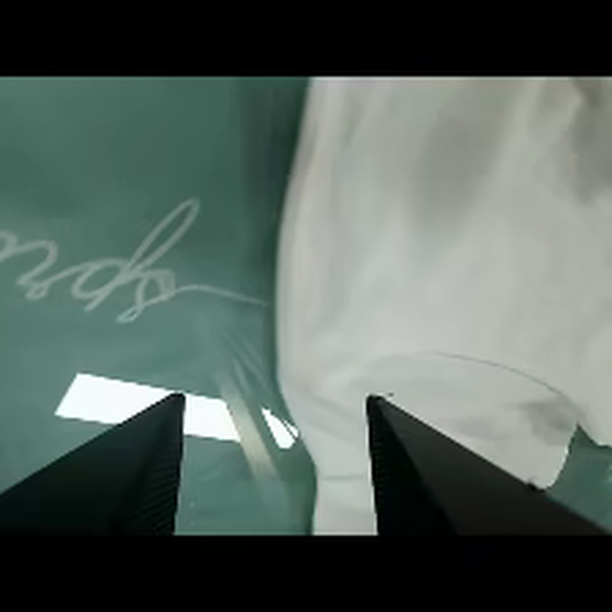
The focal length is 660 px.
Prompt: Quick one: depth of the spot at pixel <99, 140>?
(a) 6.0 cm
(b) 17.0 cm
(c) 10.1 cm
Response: b

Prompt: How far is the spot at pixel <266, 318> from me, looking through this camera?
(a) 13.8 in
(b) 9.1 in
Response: b

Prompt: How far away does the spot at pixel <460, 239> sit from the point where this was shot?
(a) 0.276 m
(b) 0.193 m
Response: a

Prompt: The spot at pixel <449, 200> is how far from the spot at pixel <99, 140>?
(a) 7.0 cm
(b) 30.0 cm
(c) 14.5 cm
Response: c

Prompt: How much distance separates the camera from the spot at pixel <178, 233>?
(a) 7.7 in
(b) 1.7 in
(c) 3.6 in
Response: a

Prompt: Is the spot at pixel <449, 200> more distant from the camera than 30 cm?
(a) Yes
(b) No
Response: b

